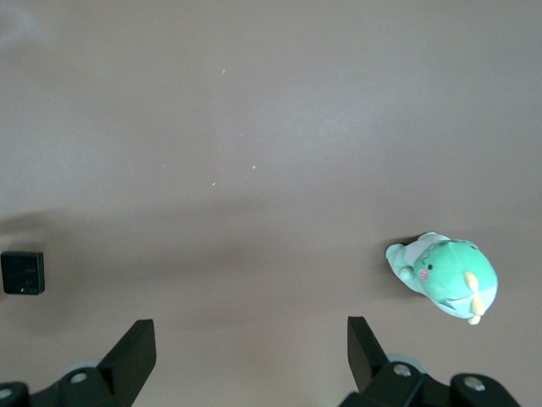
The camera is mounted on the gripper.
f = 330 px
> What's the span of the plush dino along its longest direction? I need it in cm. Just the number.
15.0
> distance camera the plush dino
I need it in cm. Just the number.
45.6
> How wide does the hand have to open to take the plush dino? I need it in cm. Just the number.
9.8
